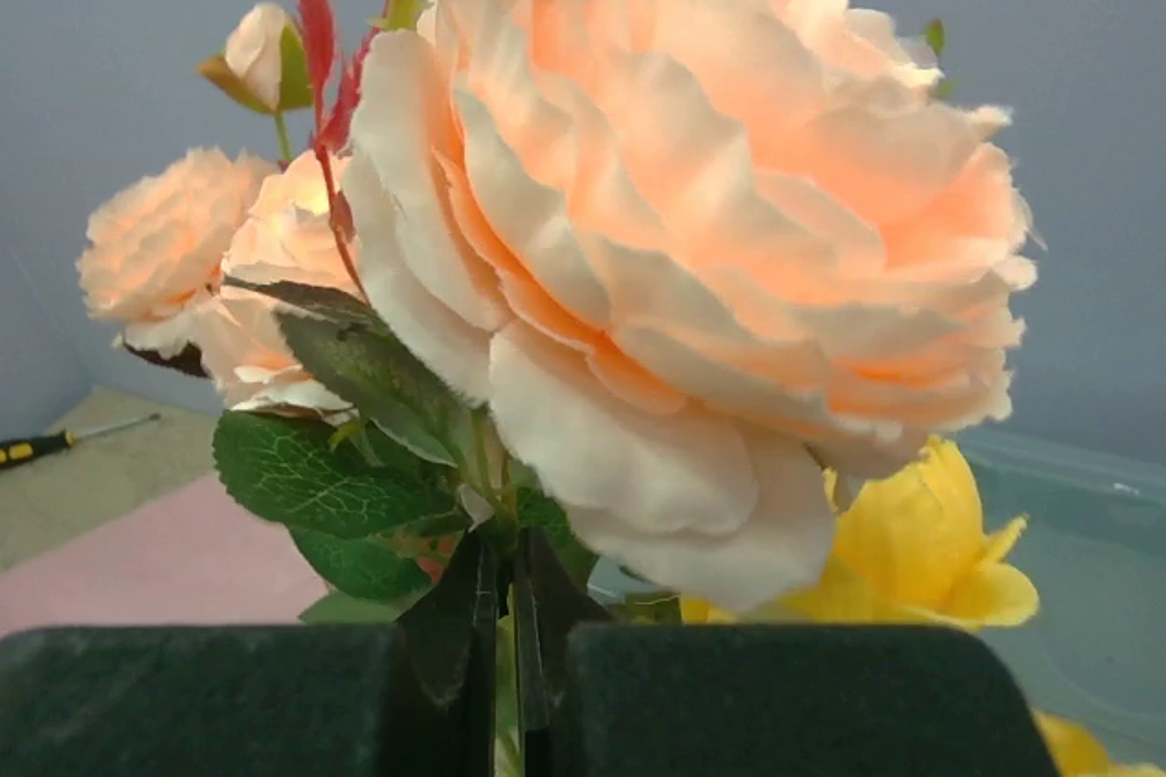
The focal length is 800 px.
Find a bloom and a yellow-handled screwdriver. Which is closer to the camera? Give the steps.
Bloom: at (162, 230), depth ≈ 23.2 cm
Yellow-handled screwdriver: at (4, 454), depth ≈ 89.9 cm
Comparison: 23.2 < 89.9
Closer: bloom
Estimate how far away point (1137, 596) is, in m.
0.353
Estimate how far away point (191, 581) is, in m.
0.733
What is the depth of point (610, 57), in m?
0.095
